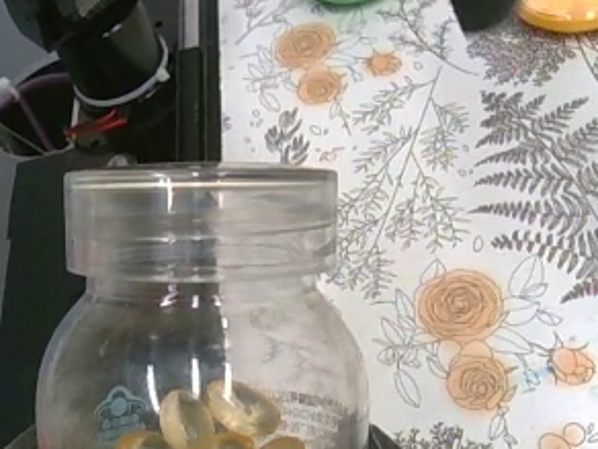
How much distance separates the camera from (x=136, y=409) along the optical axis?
98 millimetres

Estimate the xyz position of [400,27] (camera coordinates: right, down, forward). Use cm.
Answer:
(5.9, -11.6, 51.1)

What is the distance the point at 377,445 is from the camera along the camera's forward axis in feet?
0.419

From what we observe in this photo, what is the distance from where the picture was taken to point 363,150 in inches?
17.95

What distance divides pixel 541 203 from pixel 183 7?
11.39 inches

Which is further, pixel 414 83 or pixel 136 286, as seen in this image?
pixel 414 83

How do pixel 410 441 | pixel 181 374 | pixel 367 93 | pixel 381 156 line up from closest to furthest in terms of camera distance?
pixel 181 374 < pixel 410 441 < pixel 381 156 < pixel 367 93

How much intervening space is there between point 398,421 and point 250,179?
0.272 meters

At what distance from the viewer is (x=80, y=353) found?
104 mm

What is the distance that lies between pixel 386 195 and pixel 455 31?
0.125 m

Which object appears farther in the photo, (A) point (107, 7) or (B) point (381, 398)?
(A) point (107, 7)

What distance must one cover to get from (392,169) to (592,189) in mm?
99

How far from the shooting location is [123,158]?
48.4 centimetres

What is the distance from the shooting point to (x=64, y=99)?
0.547 m

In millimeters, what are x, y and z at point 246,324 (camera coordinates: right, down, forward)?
(-7, 13, 102)

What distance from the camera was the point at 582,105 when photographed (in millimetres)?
442

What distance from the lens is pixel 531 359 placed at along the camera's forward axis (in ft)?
1.176

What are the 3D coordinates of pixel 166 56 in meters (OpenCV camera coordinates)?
(-0.085, -0.106, 0.526)

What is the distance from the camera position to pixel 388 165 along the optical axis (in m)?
0.446

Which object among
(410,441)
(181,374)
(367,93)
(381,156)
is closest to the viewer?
(181,374)

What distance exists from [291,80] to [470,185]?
138mm

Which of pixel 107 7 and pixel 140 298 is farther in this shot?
pixel 107 7

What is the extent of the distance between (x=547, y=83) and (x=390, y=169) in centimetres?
9.6
